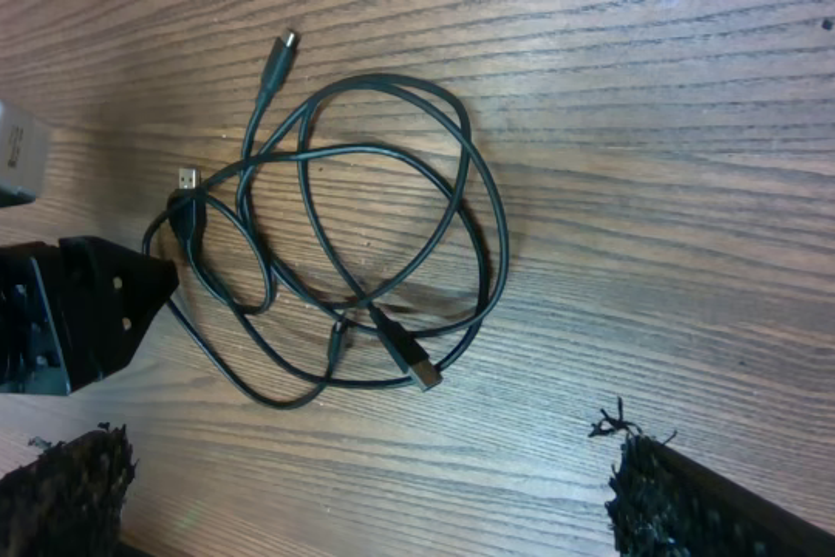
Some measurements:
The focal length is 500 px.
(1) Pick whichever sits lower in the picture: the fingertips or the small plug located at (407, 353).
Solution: The fingertips.
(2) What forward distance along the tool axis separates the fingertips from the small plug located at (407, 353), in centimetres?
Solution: 13.2 cm.
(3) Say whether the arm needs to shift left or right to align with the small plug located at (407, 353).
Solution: Right.
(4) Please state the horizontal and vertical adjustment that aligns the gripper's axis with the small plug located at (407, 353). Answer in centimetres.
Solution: Right by 1.3 cm; down by 6.2 cm.
